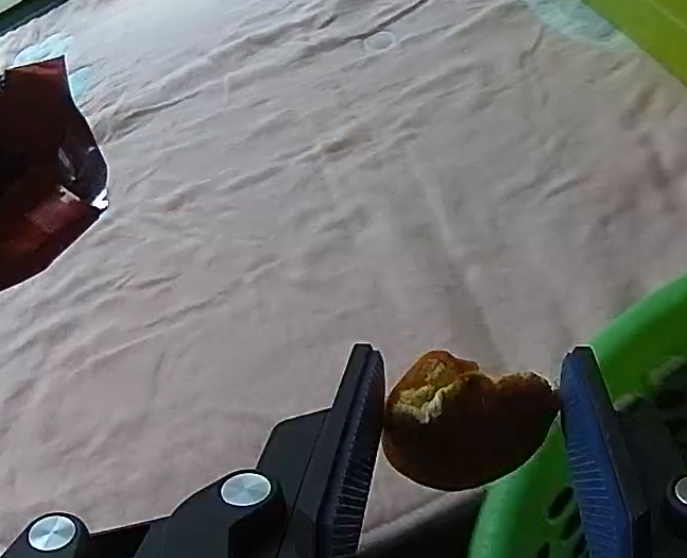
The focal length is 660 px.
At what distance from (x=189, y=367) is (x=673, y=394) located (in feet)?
0.718

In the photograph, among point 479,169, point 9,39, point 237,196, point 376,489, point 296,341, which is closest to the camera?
point 376,489

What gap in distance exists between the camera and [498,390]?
0.114 metres

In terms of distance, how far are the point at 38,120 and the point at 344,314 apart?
16.1 cm

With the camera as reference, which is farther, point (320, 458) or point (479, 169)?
point (479, 169)

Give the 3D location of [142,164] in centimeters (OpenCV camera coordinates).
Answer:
(-14.0, -7.5, 43.3)

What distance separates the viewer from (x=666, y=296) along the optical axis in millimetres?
223

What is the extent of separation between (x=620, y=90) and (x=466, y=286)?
159mm

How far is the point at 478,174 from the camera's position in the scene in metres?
0.331

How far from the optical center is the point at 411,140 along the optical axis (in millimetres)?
365

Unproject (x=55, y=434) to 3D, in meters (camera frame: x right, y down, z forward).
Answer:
(-0.150, 0.081, 0.309)

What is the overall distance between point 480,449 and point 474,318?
0.546 feet

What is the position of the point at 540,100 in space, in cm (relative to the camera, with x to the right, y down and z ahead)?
(11.2, -10.2, 35.3)

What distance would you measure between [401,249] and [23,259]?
0.181 m

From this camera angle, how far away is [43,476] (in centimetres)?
29.5

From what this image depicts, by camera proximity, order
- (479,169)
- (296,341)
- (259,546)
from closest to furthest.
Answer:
1. (259,546)
2. (296,341)
3. (479,169)

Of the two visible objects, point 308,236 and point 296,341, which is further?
point 308,236

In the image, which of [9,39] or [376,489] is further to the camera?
[9,39]

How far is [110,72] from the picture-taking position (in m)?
0.542

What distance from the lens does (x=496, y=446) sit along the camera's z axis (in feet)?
0.382

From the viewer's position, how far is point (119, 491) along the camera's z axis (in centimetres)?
27.8

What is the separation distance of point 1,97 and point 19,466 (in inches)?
7.76

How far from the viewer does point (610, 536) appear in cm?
7.4
